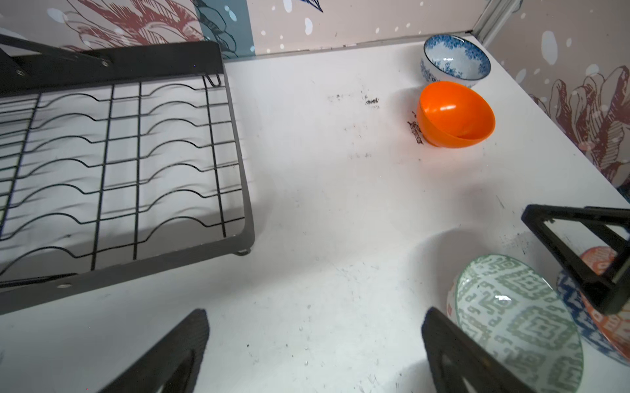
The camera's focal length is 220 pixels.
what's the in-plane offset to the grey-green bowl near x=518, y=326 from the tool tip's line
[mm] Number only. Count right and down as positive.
222, 142
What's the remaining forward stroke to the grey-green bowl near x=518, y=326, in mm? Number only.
89
